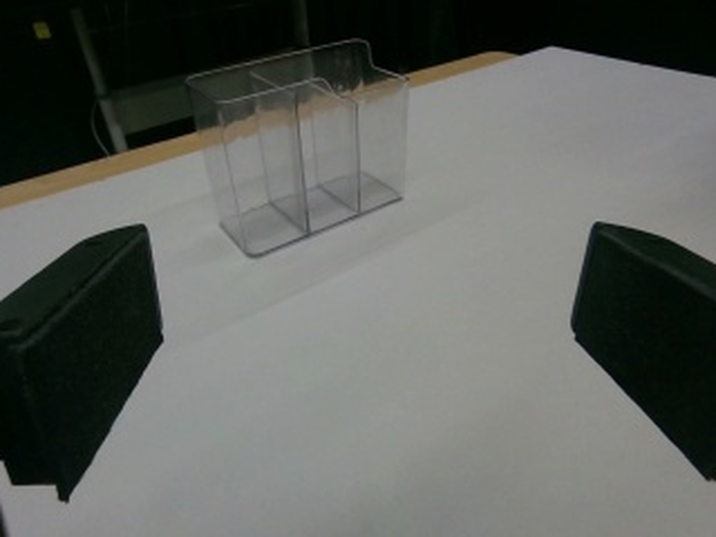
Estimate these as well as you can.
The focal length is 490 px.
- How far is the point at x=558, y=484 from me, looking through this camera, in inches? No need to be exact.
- Looks like 7 inches.
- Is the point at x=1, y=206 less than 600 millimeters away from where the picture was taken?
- yes
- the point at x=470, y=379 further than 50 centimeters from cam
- no
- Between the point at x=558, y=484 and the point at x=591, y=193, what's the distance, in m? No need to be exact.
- Best guess: 0.24 meters.
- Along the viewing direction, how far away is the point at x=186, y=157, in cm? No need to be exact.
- Looks like 46 centimeters.
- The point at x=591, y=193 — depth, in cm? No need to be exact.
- Close to 36 centimeters.
